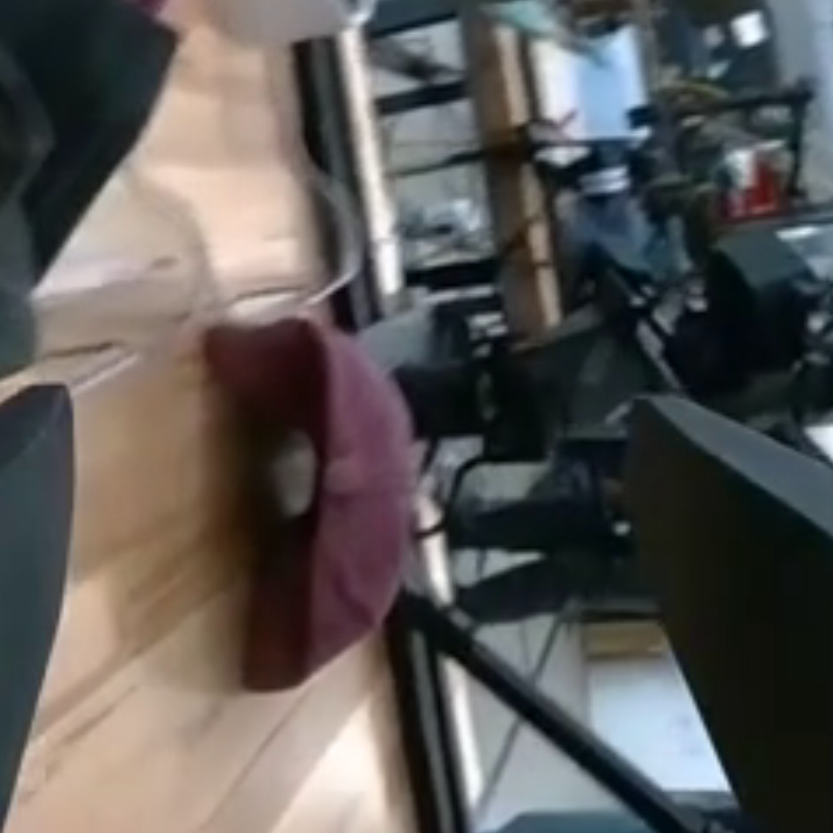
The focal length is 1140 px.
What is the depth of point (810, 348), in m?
0.567
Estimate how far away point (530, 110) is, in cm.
192.5
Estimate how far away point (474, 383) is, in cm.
80.0
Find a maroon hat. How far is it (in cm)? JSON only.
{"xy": [306, 383], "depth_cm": 58.0}
